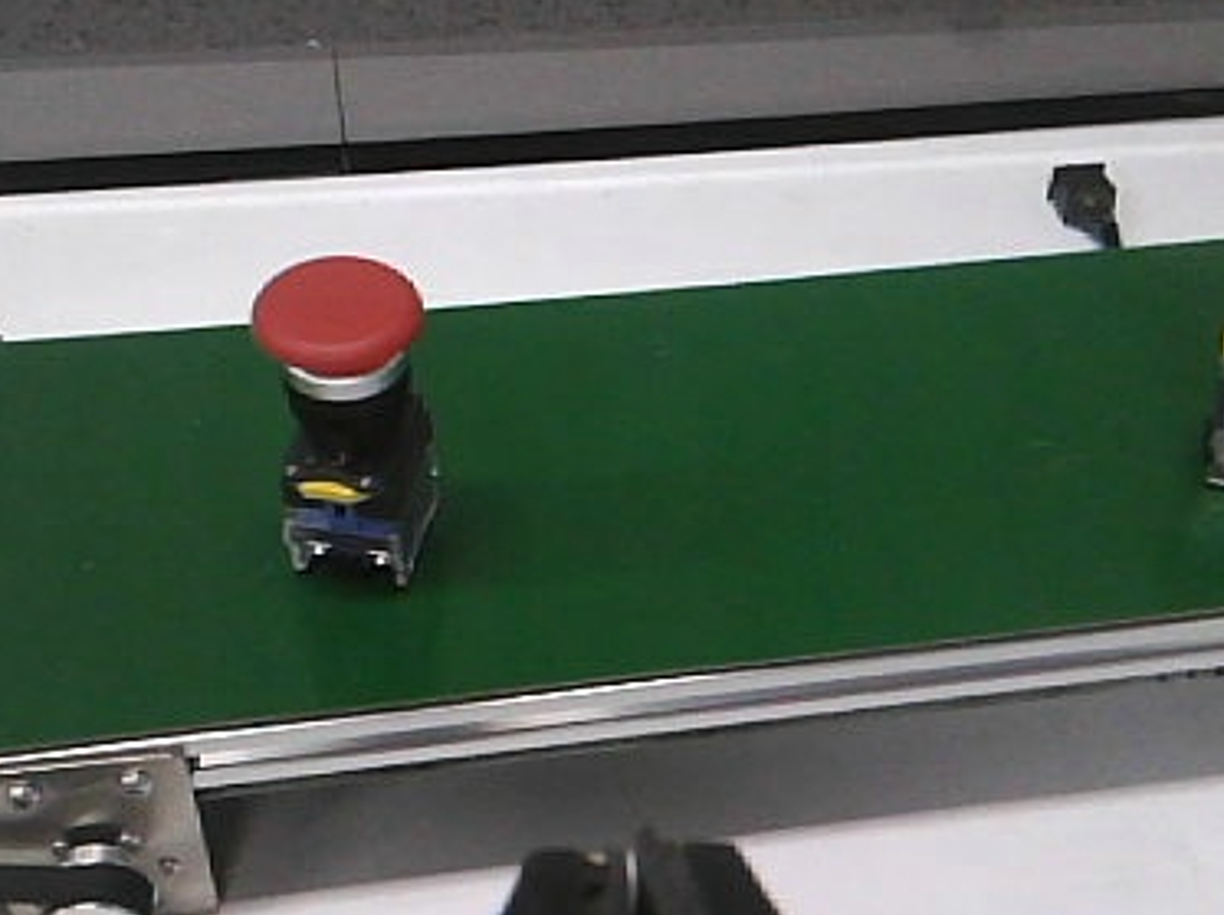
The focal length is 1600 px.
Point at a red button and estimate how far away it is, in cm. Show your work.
Pixel: (333, 313)
Edge pixels: (254, 316), (421, 316)
Span in pixels = 421 - 254 = 167 px
True span ≈ 3.6 cm
Distance = focal length * true span / span in pixels = 1600 * 3.6 / 167 = 34.5 cm
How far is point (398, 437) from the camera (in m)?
0.372
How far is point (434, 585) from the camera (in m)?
0.399
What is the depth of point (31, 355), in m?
0.455
